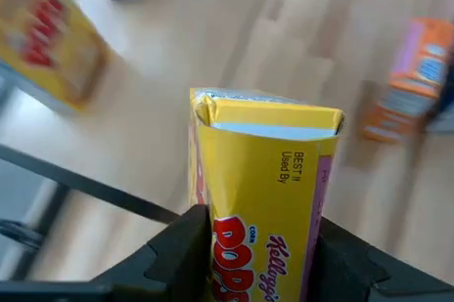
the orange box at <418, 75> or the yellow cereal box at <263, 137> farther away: The orange box.
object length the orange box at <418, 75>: 13.1 centimeters.
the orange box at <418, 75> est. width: 4.2 centimeters.
